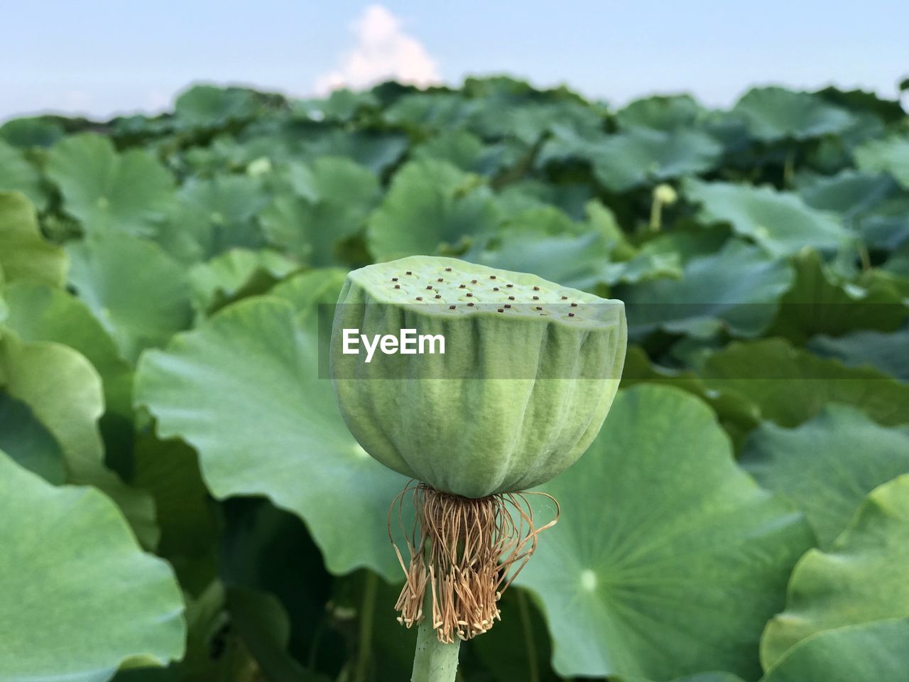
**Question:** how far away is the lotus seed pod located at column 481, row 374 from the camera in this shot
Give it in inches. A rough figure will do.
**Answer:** ~19 in

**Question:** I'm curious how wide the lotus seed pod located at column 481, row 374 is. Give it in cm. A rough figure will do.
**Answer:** ~10 cm

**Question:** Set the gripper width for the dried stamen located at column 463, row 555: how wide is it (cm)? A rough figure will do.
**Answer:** ~5 cm

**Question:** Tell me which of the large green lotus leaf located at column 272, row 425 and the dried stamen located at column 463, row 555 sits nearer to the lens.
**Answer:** the dried stamen

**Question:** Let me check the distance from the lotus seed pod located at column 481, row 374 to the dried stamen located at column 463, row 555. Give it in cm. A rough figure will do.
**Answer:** ~8 cm

